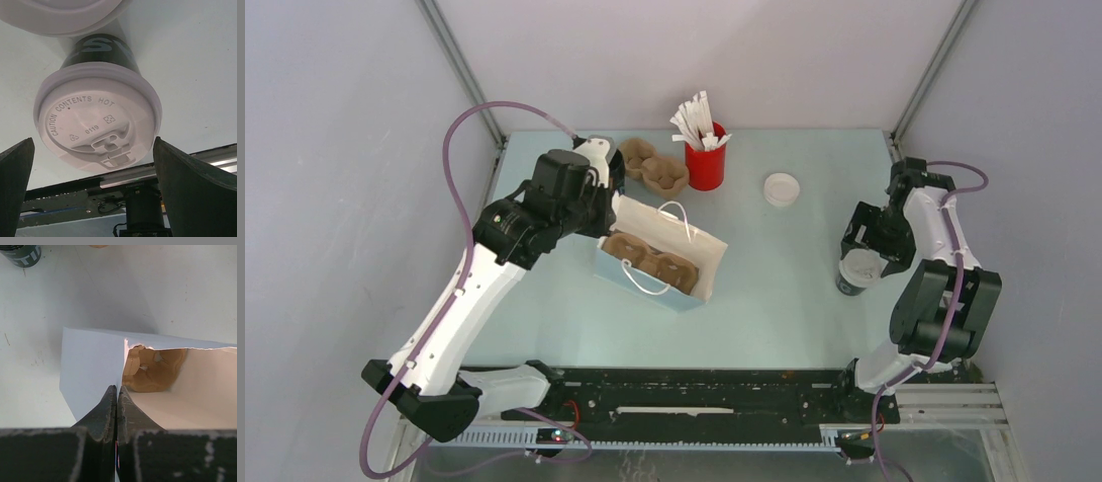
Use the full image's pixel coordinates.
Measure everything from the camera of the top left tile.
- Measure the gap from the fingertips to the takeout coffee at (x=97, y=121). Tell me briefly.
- The Euclidean distance from the gripper fingertips to the takeout coffee at (x=97, y=121) is 0.021 metres.
